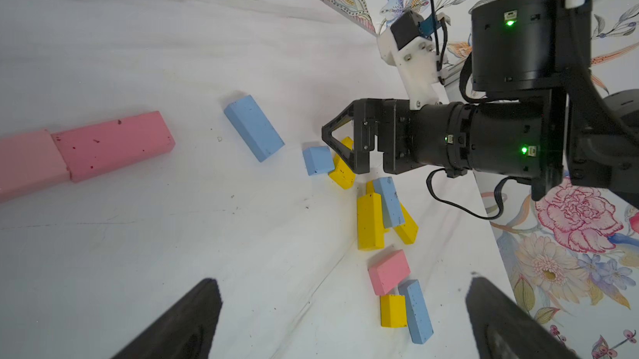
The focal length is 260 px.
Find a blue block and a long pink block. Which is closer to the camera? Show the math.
Blue block: pixel (244, 113), depth ≈ 25.5 cm
Long pink block: pixel (97, 148), depth ≈ 17.0 cm
Depths: 17.0 < 25.5
Closer to the camera: long pink block
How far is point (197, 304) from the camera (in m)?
0.08
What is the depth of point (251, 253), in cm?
22.6
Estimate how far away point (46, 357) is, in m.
0.14
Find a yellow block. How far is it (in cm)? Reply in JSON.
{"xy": [393, 319], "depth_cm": 28.9}
